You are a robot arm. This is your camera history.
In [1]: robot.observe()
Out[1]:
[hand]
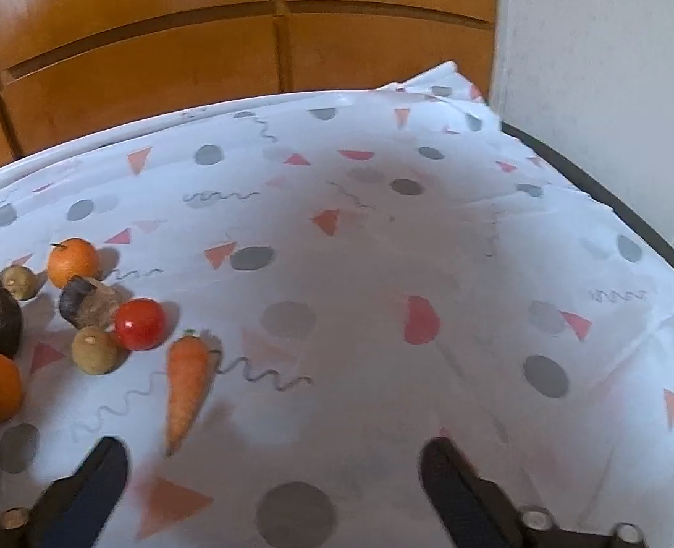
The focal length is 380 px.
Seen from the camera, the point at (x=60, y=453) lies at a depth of 13.1 centimeters.
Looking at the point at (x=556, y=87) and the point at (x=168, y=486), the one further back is the point at (x=556, y=87).
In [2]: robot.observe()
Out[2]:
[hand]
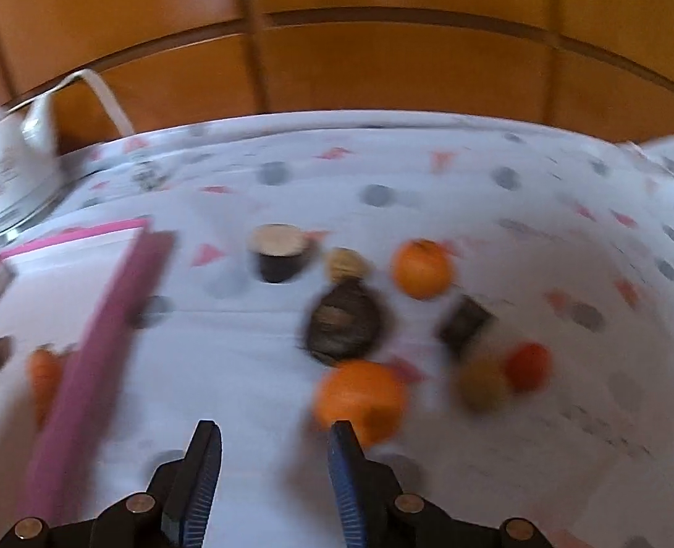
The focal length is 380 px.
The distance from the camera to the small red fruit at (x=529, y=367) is 17.8 centimeters.
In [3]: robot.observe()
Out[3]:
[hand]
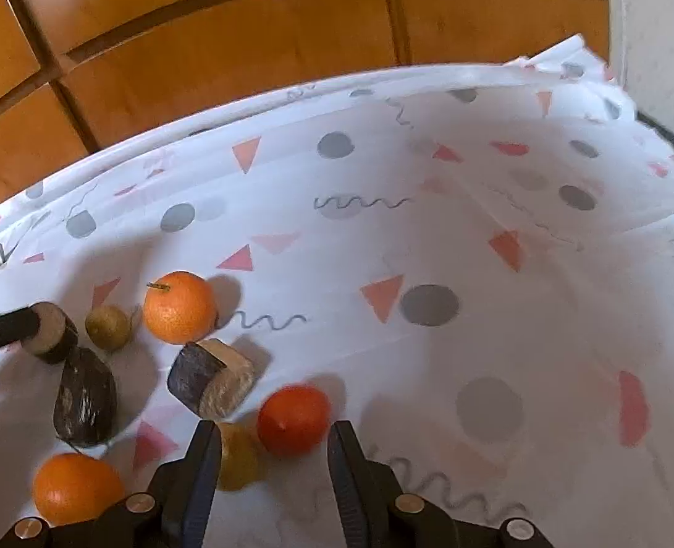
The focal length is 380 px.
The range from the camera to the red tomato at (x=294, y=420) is 13.1 centimeters.
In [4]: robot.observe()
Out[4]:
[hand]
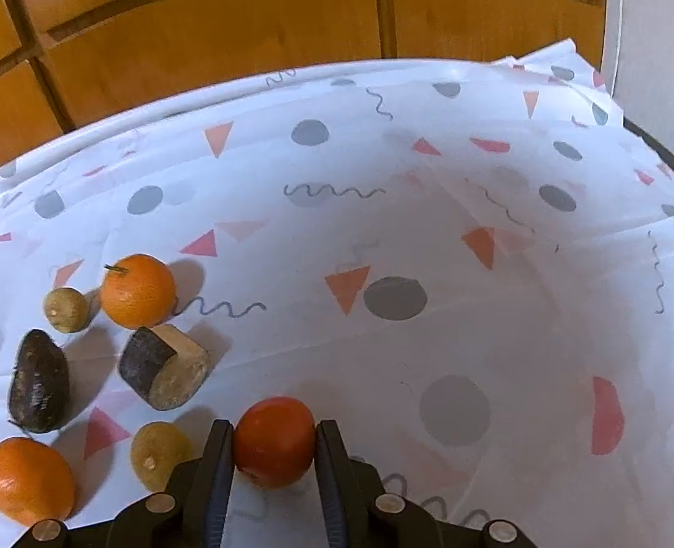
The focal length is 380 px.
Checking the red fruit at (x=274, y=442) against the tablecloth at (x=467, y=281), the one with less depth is the red fruit.
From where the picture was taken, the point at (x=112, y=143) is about 34.3 centimeters away.
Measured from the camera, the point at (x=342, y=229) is 22.6 centimeters away.
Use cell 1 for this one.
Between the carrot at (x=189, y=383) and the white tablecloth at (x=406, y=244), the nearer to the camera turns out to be the carrot.
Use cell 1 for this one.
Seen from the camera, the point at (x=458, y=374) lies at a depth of 18.5 centimeters.
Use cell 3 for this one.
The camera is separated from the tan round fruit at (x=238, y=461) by 12.4 centimeters.
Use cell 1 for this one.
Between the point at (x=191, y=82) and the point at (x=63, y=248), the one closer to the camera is the point at (x=63, y=248).
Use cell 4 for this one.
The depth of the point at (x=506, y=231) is 22.0 centimeters.
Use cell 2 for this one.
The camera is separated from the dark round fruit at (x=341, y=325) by 19.6 centimeters.
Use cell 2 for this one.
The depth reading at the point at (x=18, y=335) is 21.9 centimeters.
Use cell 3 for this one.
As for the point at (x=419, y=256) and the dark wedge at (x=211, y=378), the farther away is the point at (x=419, y=256).
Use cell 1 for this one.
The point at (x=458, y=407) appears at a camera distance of 16.9 centimeters.
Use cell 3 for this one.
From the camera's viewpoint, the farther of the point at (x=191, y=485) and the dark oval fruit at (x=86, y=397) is the dark oval fruit at (x=86, y=397).
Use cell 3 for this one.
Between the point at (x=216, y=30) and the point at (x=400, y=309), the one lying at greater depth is the point at (x=216, y=30).
